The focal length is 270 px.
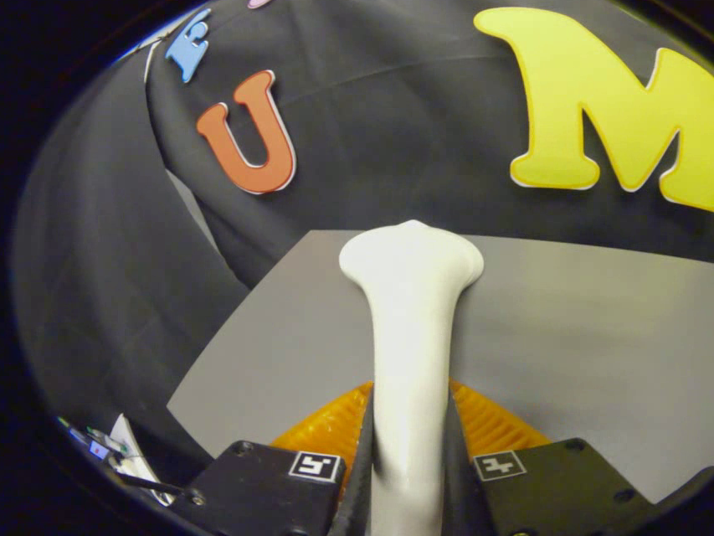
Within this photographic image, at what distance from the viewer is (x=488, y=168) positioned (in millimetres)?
305

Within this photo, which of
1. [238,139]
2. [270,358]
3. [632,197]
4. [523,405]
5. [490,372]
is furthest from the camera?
[238,139]

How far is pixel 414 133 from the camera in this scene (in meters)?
0.316

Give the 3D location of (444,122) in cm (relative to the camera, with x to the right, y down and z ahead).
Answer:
(10.0, -21.6, 28.4)

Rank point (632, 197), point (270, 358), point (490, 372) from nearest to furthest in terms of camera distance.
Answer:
point (490, 372) < point (270, 358) < point (632, 197)

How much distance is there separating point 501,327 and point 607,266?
0.342 feet

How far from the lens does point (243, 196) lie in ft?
1.927

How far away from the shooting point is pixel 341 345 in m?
0.155

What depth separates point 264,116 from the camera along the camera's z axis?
0.388 meters

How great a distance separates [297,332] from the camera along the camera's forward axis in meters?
0.174

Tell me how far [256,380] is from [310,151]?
1.313 feet

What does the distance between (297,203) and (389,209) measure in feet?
0.656

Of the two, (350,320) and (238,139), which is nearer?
(350,320)

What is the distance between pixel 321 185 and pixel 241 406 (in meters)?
0.420

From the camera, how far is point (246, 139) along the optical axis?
17.63 inches

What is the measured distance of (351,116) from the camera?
0.333 meters

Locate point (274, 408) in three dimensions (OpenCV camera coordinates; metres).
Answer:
(-0.052, 0.090, 0.130)

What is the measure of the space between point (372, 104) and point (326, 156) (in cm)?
13.0

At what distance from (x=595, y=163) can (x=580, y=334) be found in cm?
28.4

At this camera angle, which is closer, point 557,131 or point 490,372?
point 490,372

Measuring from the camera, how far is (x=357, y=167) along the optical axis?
15.80 inches

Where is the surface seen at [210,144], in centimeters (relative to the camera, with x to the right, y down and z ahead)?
(-36.6, -32.8, 49.6)

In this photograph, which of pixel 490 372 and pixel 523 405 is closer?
pixel 523 405
